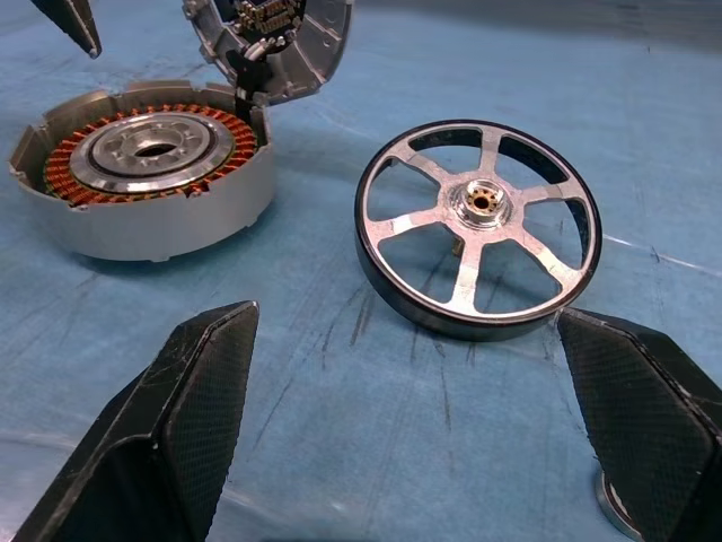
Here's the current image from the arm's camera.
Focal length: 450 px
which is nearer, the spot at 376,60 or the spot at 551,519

spot at 551,519

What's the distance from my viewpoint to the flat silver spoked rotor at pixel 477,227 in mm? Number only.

147

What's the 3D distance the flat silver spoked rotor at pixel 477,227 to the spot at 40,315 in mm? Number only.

152

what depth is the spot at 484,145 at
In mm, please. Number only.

165

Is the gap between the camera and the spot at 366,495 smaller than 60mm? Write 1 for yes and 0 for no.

0

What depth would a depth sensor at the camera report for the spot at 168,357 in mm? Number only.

71

